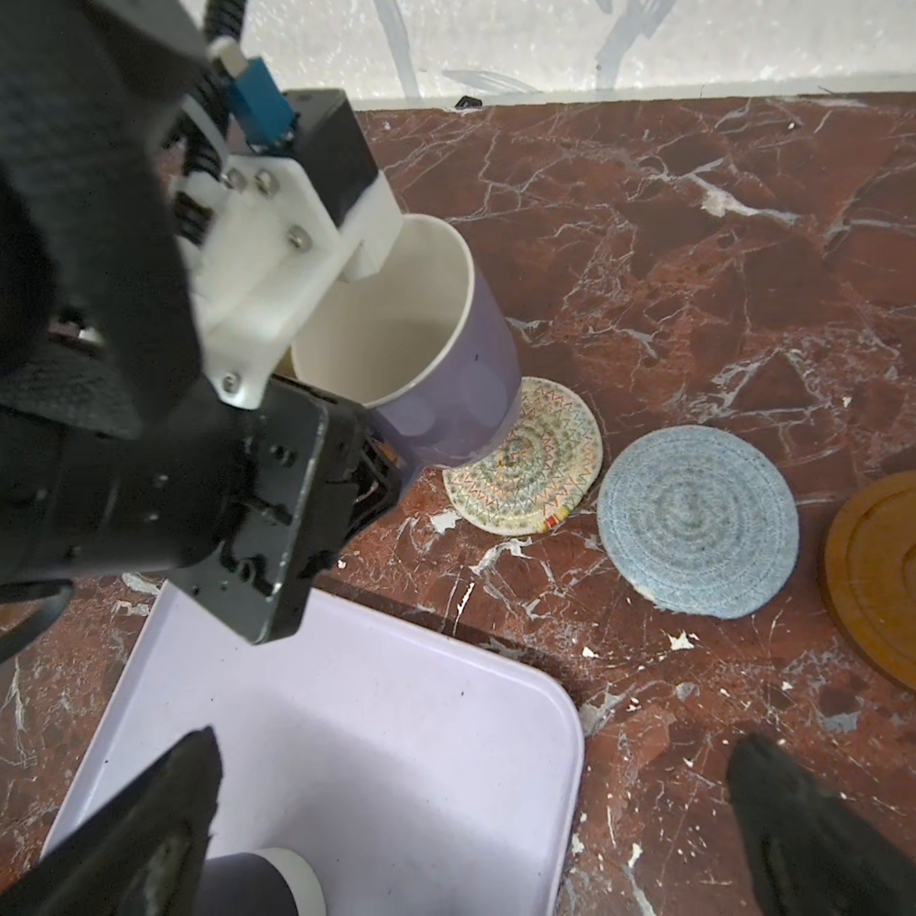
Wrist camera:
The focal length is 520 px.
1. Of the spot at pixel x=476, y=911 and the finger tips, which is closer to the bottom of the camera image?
The spot at pixel x=476, y=911 is closer to the bottom edge than the finger tips.
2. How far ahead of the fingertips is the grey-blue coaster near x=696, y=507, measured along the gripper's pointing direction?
The grey-blue coaster: 196 mm.
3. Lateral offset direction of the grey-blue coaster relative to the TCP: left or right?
Pretty sure it's right.
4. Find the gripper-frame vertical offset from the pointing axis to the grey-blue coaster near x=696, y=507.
Shift 68 mm down.
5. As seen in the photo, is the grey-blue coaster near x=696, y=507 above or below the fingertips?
The grey-blue coaster near x=696, y=507 appears above the fingertips in the photo.
